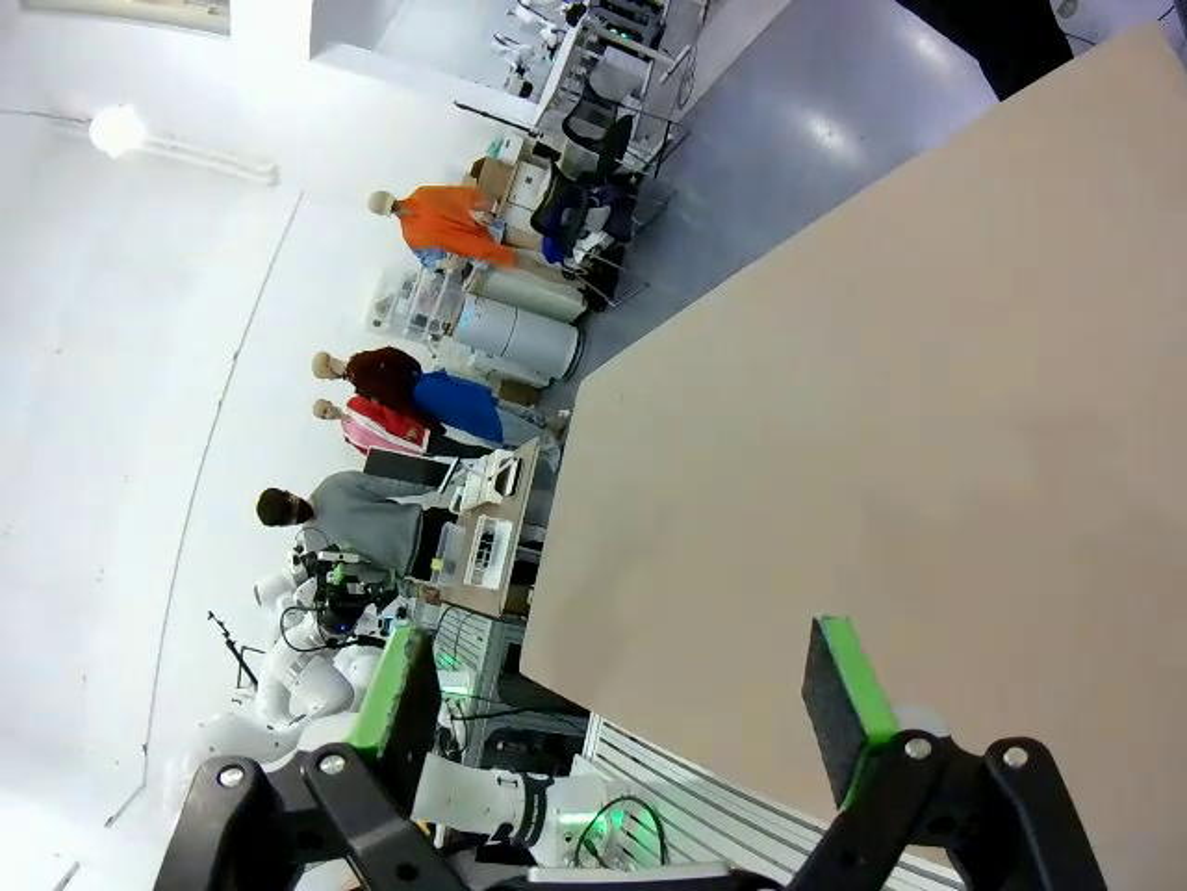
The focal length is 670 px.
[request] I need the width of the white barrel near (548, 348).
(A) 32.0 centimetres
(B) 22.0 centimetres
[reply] (A)
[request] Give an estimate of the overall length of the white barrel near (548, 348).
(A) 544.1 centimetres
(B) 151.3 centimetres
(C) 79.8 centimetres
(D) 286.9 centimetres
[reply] (C)
